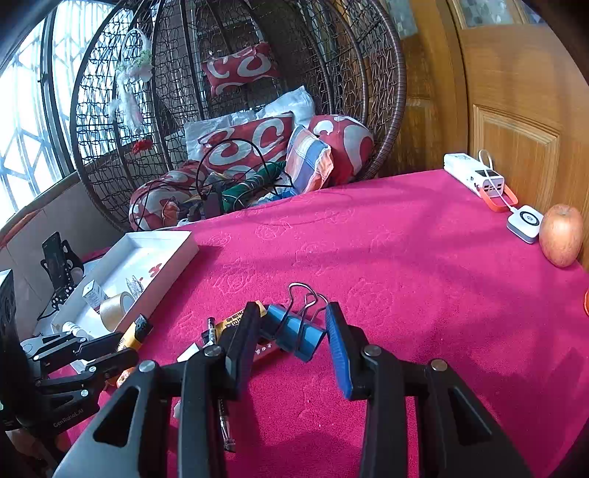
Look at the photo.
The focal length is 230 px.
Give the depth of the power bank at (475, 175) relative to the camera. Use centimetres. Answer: 30.2 cm
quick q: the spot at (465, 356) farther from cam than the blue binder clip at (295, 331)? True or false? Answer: True
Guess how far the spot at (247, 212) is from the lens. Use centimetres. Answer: 45.7 cm
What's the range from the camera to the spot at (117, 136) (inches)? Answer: 22.5 in
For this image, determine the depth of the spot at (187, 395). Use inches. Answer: 2.0 in
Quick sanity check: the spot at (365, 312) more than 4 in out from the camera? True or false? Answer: True
